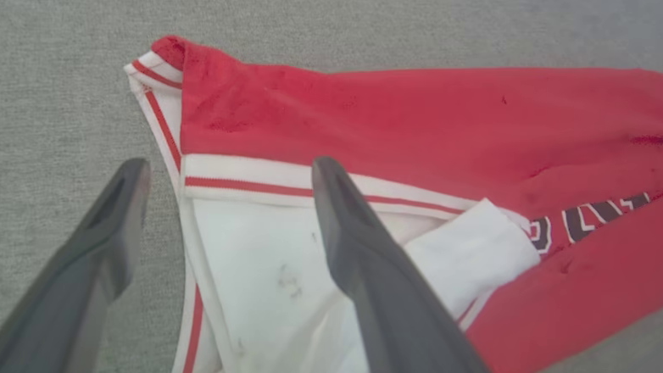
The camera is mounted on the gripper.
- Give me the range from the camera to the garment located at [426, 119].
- About 0.244 meters
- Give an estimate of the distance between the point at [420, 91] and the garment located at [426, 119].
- About 0.018 meters
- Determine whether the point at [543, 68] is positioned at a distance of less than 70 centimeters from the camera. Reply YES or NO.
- YES
